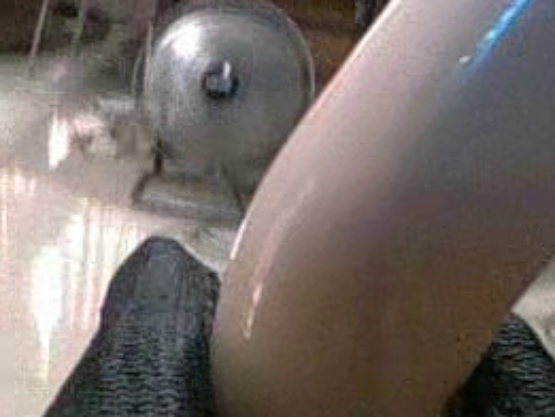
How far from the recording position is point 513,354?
75 mm

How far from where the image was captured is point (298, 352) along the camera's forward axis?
67mm

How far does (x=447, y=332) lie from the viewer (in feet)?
0.212

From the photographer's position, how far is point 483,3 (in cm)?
6.4

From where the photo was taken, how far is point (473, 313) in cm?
6.5

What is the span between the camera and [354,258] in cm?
6.5

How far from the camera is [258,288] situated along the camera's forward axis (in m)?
0.069

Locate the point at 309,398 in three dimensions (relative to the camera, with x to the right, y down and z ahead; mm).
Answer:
(2, 15, 67)

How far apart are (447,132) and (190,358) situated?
0.029 meters

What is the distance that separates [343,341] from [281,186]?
0.015 metres

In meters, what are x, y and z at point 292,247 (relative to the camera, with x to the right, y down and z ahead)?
(0.001, 0.003, 0.068)

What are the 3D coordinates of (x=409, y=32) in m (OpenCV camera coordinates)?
(0.010, -0.013, 0.067)

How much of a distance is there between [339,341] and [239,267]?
0.013m

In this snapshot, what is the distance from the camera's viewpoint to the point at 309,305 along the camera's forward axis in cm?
6.6

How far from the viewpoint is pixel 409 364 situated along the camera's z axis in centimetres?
6.5
